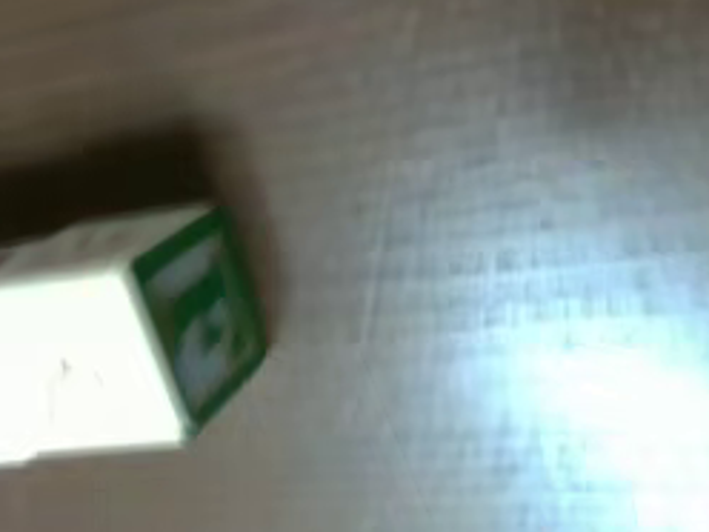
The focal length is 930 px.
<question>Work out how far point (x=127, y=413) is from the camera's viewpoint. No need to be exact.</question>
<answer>The depth is 15 cm.</answer>
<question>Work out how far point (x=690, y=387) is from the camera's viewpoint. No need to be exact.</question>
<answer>The depth is 15 cm.</answer>
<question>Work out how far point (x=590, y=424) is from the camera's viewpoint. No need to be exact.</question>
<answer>The depth is 16 cm.</answer>
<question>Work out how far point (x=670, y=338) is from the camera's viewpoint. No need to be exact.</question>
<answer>The depth is 15 cm.</answer>
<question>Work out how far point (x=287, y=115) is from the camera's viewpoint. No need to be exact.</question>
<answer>The depth is 16 cm.</answer>
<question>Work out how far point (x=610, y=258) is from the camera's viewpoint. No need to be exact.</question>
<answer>The depth is 15 cm.</answer>
